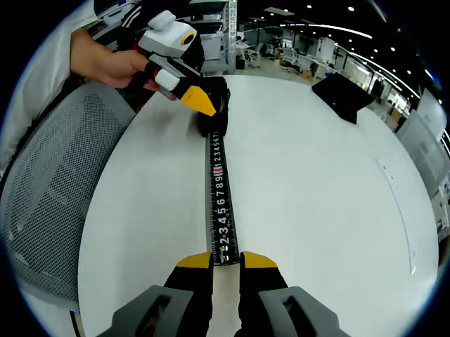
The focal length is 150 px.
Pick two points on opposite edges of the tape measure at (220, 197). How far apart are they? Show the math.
Physical span: about 2.5 cm
Edges: (207, 200), (230, 196)
Span in the image = sqrt((230 - 207)^2 + (200 - 196)^2) = 23 px
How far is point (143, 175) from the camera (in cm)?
18.7
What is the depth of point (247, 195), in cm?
17.3
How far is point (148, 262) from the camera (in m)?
0.12
